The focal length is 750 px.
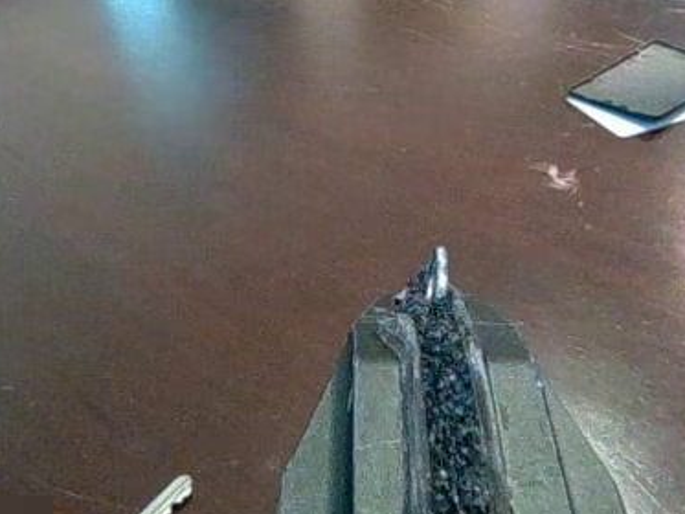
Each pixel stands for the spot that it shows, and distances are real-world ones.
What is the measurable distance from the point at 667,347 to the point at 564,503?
210 mm

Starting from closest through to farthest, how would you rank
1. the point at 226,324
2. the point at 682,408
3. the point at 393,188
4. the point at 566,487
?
the point at 566,487 < the point at 682,408 < the point at 226,324 < the point at 393,188

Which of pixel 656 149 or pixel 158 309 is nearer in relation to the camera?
pixel 158 309

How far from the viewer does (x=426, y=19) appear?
1.730ft

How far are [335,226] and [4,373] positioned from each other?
0.147m

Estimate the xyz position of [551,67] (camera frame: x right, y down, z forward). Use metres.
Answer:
(0.128, -0.117, 0.447)

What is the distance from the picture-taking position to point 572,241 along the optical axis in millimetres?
311

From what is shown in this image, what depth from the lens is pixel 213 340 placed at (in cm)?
28.4

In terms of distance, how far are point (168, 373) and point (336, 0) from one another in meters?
0.389

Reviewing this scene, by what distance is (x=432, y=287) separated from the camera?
0.106 metres

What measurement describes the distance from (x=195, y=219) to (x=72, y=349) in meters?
0.089

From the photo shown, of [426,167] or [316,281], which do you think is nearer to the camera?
[316,281]

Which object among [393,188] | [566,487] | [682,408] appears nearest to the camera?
[566,487]

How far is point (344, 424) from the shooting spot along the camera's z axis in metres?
0.080

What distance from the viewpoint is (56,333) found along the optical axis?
296 millimetres

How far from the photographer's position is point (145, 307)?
0.303 m

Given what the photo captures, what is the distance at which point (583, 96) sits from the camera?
413mm

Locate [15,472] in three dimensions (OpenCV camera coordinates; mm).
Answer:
(-106, 70, 243)

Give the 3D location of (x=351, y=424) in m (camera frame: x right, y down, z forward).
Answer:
(0.001, 0.018, 0.079)

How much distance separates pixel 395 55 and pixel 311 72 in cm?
5.7

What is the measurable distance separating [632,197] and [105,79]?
13.47 inches

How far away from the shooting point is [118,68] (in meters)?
0.502
